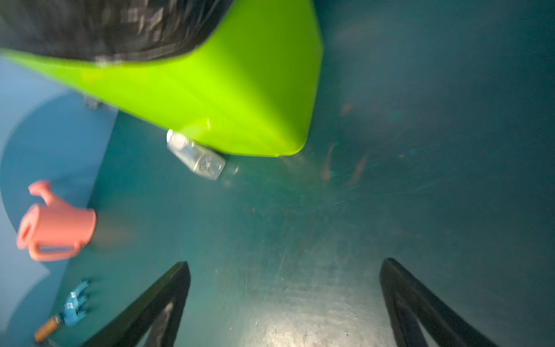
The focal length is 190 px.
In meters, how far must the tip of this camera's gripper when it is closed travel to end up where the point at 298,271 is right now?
0.203

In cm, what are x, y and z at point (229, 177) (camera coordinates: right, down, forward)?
(-9.6, 3.3, 38.4)

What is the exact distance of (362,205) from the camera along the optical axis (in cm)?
25.9

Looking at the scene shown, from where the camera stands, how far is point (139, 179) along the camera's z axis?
54.0 centimetres

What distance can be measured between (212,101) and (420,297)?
196 millimetres

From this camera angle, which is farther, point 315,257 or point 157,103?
point 315,257

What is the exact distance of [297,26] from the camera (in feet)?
0.876

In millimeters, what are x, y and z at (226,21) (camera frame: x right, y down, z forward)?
(-41, -103, 154)

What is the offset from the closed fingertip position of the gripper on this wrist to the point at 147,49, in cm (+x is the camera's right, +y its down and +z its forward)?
(-8.8, -12.1, 3.9)

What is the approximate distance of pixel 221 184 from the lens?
38.8cm

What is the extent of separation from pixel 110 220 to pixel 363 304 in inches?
25.66

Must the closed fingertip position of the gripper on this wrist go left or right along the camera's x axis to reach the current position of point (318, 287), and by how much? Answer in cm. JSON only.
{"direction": "right", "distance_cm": 5.3}

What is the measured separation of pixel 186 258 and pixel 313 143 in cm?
31.4

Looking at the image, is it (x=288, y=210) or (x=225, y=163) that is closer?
(x=288, y=210)

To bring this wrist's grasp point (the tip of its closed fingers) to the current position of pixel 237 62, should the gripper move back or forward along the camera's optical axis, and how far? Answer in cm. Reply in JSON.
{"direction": "forward", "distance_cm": 7.8}

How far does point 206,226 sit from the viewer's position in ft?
1.223

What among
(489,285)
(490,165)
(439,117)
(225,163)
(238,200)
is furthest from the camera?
(225,163)

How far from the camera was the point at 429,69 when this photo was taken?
0.274 metres

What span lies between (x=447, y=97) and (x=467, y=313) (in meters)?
0.228

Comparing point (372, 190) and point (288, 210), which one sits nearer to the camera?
point (372, 190)

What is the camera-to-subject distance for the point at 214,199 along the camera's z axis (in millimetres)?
384

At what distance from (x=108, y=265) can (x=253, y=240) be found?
0.434 metres

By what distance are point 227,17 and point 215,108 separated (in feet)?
0.257

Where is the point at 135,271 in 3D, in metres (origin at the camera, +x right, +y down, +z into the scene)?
(-0.314, 0.232, 0.427)

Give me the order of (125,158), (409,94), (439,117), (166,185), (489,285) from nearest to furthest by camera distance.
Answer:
(489,285) → (439,117) → (409,94) → (166,185) → (125,158)

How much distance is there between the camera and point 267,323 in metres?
0.268

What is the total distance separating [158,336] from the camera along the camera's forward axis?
0.078 meters
